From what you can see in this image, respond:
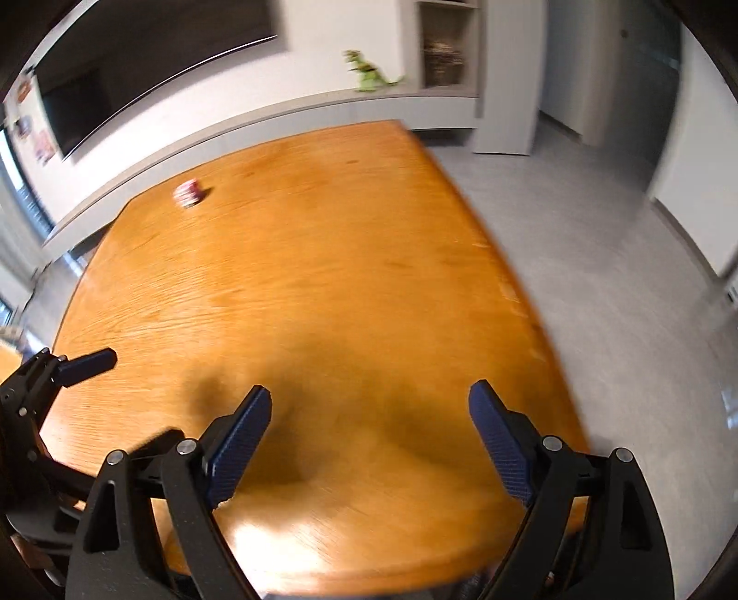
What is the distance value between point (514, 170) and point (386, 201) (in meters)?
1.238

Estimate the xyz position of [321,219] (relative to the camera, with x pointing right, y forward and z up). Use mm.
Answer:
(-58, 322, 110)

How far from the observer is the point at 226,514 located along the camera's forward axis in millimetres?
149

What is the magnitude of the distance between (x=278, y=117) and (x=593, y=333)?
4.733ft

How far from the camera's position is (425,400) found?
19.3 centimetres

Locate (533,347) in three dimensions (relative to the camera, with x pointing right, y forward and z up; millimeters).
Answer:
(135, 206, -30)

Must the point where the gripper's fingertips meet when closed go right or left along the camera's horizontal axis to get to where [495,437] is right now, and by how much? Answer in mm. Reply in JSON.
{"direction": "right", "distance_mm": 41}

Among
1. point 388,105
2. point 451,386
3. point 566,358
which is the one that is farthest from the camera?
point 388,105

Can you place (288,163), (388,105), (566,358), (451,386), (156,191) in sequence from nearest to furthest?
1. (451,386)
2. (288,163)
3. (156,191)
4. (566,358)
5. (388,105)

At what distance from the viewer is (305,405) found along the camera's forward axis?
19.8 cm

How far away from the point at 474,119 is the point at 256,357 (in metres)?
1.450

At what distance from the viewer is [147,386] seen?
213 millimetres

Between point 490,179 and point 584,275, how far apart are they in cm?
62.3

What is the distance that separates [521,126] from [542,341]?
1511 millimetres

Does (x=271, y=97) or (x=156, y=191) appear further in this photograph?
(x=271, y=97)

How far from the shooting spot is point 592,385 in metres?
0.556

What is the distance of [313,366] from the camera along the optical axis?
21.6cm

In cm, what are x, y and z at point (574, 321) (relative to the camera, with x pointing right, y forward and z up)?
(59.4, 66.9, -2.7)

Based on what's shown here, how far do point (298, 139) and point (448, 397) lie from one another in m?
0.573

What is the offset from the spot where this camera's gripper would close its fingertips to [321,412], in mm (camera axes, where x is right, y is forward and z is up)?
(-36, 65, -36)

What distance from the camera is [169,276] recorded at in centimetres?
30.0

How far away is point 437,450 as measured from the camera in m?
0.172

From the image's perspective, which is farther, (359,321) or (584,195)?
(584,195)

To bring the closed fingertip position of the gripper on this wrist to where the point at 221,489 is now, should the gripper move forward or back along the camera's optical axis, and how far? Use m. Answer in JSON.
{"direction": "back", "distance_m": 0.067}

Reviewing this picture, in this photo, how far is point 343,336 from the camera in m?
0.229

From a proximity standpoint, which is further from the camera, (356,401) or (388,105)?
(388,105)

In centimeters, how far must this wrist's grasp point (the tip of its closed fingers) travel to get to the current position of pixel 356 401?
7.5
